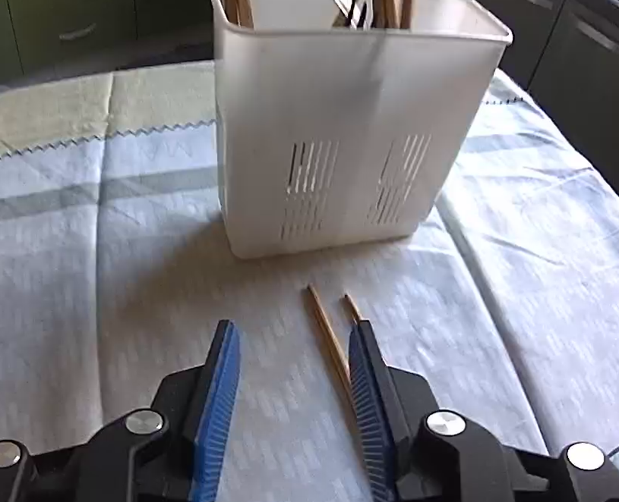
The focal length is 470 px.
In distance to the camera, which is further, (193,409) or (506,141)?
(506,141)

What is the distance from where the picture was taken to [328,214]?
27.7 centimetres

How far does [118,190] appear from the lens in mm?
317

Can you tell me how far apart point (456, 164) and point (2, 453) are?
380mm

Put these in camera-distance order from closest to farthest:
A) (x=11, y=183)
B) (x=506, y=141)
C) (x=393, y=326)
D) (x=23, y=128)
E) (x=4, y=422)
1. (x=4, y=422)
2. (x=393, y=326)
3. (x=11, y=183)
4. (x=23, y=128)
5. (x=506, y=141)

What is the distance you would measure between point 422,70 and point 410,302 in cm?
14.8

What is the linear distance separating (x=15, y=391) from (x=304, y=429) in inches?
6.44

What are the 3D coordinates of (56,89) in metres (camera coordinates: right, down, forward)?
(-0.244, -0.154, 0.384)

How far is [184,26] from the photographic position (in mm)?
1722

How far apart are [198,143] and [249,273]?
0.13 meters

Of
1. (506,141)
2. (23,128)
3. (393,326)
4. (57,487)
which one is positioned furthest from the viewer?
(506,141)

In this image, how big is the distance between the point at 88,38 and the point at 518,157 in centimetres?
164.2

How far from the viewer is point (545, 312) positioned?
299 millimetres

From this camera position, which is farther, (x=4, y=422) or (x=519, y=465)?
(x=4, y=422)

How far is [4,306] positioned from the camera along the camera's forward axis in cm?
24.7

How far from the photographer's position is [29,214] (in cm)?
29.3

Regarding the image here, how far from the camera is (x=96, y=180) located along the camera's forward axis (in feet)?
1.05

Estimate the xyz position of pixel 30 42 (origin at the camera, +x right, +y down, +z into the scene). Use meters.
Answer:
(-0.997, -0.735, 1.329)

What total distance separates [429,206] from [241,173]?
0.13m

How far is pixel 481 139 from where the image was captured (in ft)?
1.36

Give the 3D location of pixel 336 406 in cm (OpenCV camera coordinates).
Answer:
(1.5, 8.5, 24.5)

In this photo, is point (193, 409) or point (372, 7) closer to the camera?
point (193, 409)

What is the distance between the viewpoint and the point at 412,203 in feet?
0.95
